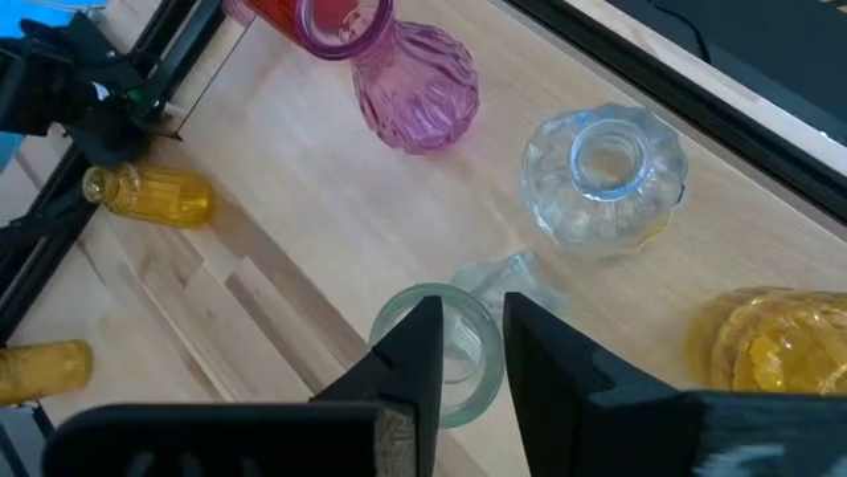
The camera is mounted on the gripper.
If the rule is 'grab the yellow vase seen at (148, 192) unless it is farther from the camera than the pink vase seen at (416, 84)', should the yellow vase seen at (148, 192) be grabbed?
[A] no [B] yes
Answer: A
Scanning the photo from right to left, which object comes up first: the yellow vase seen at (148, 192) or the pink vase seen at (416, 84)?
[A] the pink vase [B] the yellow vase
Answer: A
In a horizontally flipped copy of this photo, which side would the pink vase seen at (416, 84) be on compared with the yellow vase seen at (148, 192), left or right?
[A] right [B] left
Answer: B
